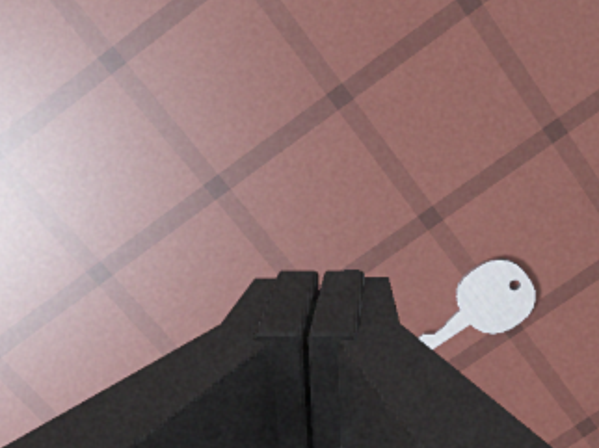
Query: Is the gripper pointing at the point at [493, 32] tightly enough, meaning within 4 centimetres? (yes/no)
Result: No
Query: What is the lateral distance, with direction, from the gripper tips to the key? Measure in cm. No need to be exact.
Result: Right by 4 centimetres
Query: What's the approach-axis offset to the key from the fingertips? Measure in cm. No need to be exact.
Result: 12 centimetres
